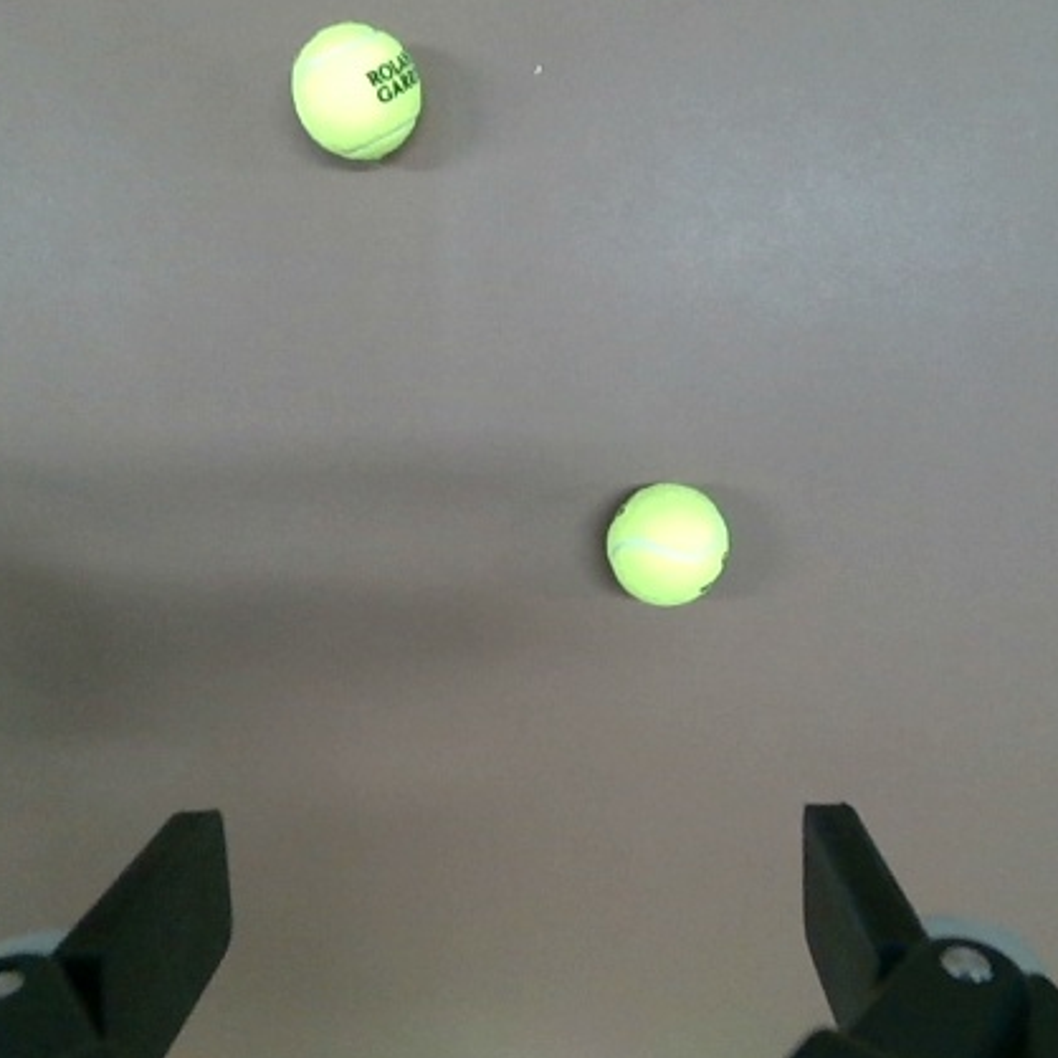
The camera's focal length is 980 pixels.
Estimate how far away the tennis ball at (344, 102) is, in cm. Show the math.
Actual size: about 6.6 cm
Endpoints: (311, 136), (400, 47)
Size in pixels = sqrt((400 - 311)^2 + (136 - 47)^2) = 126 px
Distance = focal length * actual size / size in pixels = 980 * 6.6 / 126 = 51.3 cm
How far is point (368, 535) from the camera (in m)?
0.595
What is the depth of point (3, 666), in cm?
61.5
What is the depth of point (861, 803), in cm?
60.7
